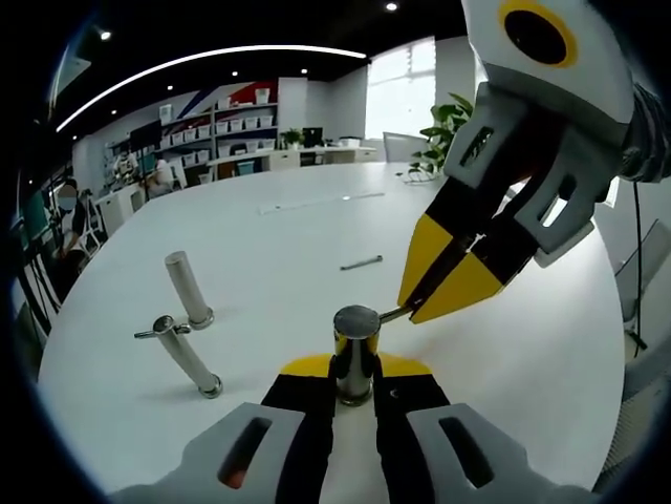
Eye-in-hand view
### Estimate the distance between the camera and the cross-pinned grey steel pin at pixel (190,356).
3.5 in

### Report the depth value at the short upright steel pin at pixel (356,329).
3.5 in

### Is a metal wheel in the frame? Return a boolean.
False

